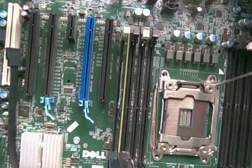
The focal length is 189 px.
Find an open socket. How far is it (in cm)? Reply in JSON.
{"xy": [187, 116], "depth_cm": 21.4}
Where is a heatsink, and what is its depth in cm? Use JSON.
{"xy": [41, 152], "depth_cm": 20.4}
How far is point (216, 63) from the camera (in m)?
0.211
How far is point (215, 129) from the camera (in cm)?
21.5
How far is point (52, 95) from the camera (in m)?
0.209
